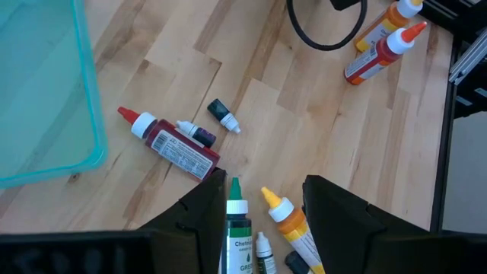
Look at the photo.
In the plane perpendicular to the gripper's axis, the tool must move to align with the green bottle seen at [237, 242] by 1.8 cm to the left and 12.6 cm down.
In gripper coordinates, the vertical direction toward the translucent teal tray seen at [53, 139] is down.
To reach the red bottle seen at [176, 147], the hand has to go left.
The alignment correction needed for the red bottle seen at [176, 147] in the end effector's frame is 8.1 cm to the left and 3.9 cm down.
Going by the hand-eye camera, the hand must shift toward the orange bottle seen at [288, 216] down.
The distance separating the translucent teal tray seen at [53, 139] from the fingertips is 25.9 cm.
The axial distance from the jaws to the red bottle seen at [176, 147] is 14.0 cm.
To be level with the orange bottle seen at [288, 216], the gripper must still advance 13.0 cm.
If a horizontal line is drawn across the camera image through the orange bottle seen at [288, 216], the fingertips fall above it.
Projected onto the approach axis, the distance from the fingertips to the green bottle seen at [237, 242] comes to 10.0 cm.
